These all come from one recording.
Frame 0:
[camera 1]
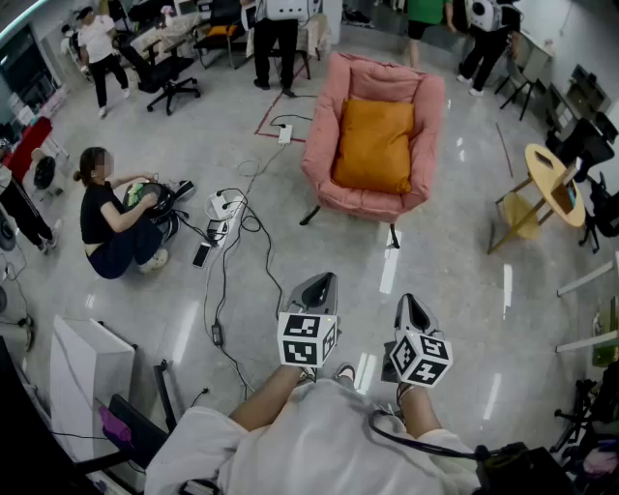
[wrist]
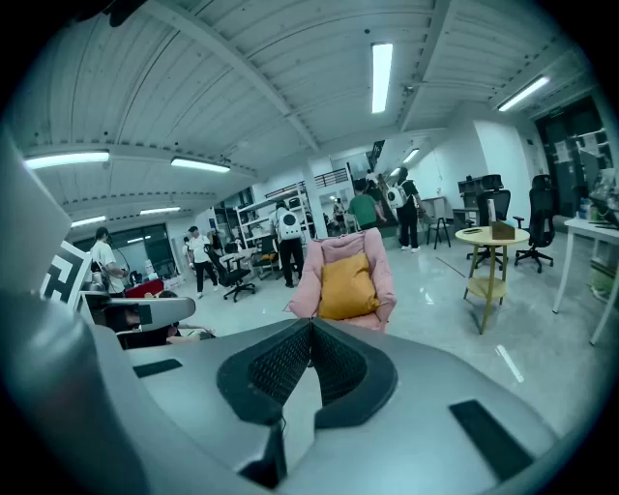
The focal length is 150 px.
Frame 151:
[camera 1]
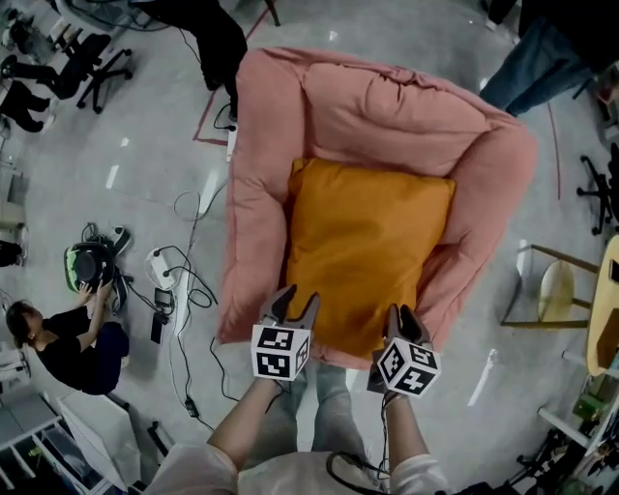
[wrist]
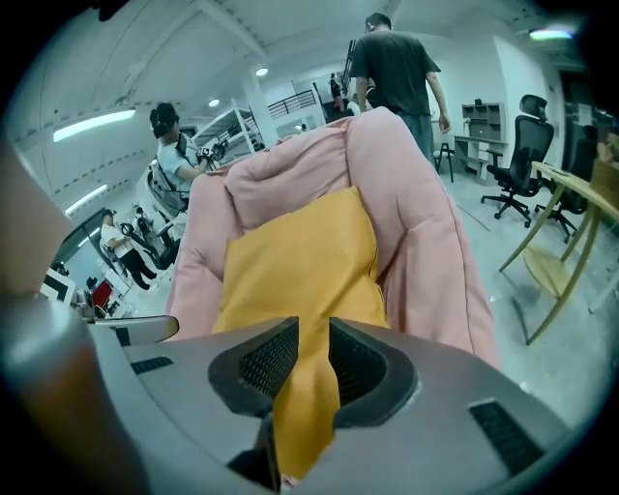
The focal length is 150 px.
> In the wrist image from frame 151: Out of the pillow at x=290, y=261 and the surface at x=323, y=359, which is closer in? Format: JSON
{"value": "surface at x=323, y=359"}
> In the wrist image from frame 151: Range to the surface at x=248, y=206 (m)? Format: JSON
{"value_m": 0.39}
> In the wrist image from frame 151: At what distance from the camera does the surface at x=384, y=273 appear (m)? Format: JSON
{"value_m": 0.26}
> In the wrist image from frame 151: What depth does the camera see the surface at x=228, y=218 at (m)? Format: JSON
{"value_m": 0.41}
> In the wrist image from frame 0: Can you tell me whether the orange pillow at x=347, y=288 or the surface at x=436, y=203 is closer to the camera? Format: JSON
{"value": "orange pillow at x=347, y=288"}
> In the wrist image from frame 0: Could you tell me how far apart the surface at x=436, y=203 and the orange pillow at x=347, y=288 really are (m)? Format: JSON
{"value_m": 4.48}
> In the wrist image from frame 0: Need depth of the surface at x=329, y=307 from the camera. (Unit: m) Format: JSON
{"value_m": 0.82}
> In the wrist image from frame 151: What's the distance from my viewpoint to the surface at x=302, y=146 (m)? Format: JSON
{"value_m": 0.32}
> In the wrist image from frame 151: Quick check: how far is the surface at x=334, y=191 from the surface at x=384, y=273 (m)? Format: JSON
{"value_m": 0.20}
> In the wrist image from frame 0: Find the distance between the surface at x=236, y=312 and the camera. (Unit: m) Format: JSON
{"value_m": 1.97}
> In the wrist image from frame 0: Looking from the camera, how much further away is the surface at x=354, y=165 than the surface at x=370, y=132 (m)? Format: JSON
{"value_m": 2.38}
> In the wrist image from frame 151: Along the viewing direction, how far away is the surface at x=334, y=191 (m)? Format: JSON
{"value_m": 0.31}
